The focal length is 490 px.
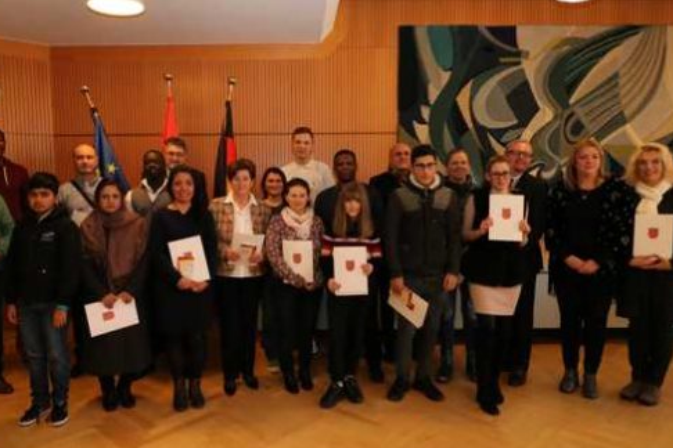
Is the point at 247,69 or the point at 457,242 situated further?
the point at 247,69

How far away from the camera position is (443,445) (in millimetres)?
2822

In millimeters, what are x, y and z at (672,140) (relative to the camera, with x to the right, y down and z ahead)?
(3324, -834, 5274)

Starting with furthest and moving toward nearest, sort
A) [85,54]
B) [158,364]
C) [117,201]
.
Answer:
[85,54], [158,364], [117,201]

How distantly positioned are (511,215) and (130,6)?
2894mm

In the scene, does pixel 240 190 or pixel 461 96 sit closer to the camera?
pixel 240 190

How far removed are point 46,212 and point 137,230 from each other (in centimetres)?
53

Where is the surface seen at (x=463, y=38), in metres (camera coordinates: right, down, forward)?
(1.23, -1.84, 5.02)

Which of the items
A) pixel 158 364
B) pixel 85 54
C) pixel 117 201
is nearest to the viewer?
pixel 117 201

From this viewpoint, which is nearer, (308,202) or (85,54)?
(308,202)

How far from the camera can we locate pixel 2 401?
314cm

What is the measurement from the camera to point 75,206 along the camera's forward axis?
353 centimetres

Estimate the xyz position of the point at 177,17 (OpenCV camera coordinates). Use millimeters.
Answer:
(-1337, -1733, 3993)

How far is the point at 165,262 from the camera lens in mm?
2972

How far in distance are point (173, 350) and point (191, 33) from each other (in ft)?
9.78

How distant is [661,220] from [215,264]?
2.88 meters

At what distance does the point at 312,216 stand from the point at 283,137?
2.02m

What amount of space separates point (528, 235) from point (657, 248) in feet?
2.61

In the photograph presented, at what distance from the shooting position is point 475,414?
127 inches

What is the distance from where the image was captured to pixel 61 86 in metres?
4.78

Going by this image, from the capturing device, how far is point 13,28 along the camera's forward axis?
4.11 m

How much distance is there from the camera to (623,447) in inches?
116

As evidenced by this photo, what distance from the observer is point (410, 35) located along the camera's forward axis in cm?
499
